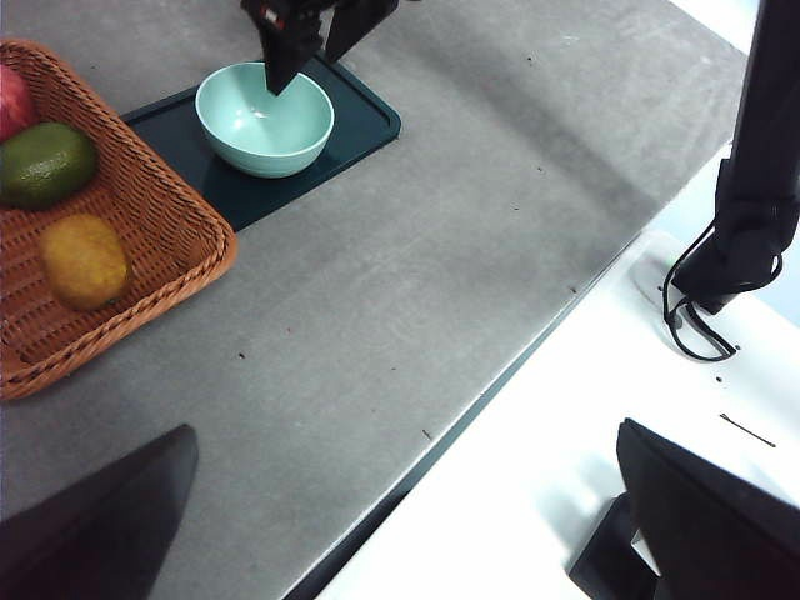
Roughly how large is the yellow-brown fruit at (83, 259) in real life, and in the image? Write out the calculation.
True span: about 6.8 cm
Opposite edges: (66, 218), (103, 307)
Apparent span = sqrt((103 - 66)^2 + (307 - 218)^2) = 96 px
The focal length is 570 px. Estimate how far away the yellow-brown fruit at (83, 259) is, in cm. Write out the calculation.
Depth = focal length * true span / apparent span = 570 * 6.8 / 96 = 40.4 cm
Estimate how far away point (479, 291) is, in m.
0.532
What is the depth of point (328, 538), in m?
0.391
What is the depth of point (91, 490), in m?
0.093
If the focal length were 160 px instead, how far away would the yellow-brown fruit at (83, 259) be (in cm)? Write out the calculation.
Depth = focal length * true span / apparent span = 160 * 6.8 / 96 = 11.3 cm
